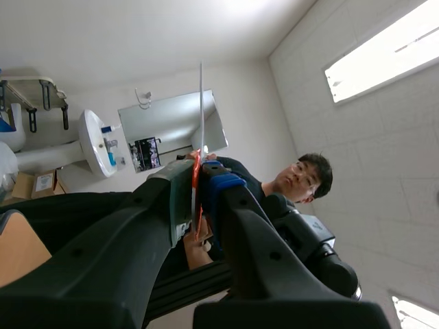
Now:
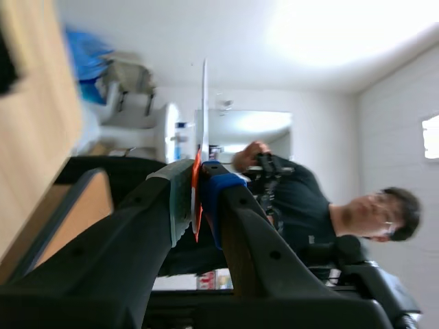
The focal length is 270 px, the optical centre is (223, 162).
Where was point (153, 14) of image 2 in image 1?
[33, 22]
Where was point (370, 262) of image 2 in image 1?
[293, 210]
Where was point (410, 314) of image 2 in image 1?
[327, 242]
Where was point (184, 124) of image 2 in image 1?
[109, 128]
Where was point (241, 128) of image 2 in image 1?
[166, 116]
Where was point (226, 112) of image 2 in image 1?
[150, 104]
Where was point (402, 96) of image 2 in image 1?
[303, 51]
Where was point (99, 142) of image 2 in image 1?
[20, 171]
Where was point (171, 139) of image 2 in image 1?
[101, 146]
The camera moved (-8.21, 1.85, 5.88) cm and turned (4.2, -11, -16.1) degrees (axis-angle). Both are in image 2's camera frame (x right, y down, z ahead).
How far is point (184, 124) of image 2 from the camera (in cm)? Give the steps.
Same point in image 1: (109, 128)
Lens distortion: small
Corrected for the turn = (109, 128) rotated by (-4.2, 11, 16.1) degrees = (176, 128)
Disparity in x = 176 − 184 = -8 px, too small to triangulate
Depth by eye ≈ 240.3 cm
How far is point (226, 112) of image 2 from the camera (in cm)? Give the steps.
Same point in image 1: (150, 104)
Lens distortion: small
Corrected for the turn = (150, 104) rotated by (-4.2, 11, 16.1) degrees = (219, 115)
Disparity in x = 219 − 226 = -7 px, too small to triangulate
Depth by eye ≈ 249.7 cm
